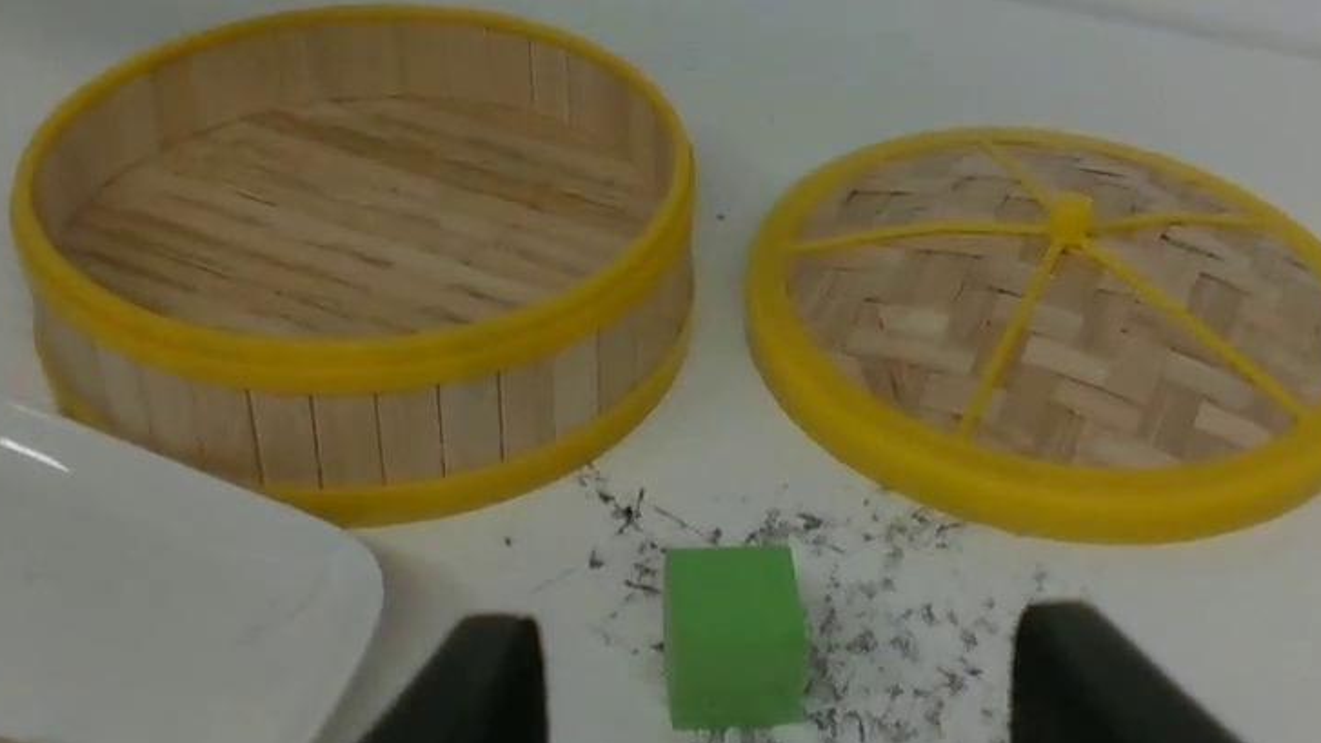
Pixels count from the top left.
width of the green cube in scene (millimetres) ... 37
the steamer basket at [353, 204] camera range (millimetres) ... 600
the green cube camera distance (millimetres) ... 439
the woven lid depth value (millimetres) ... 540
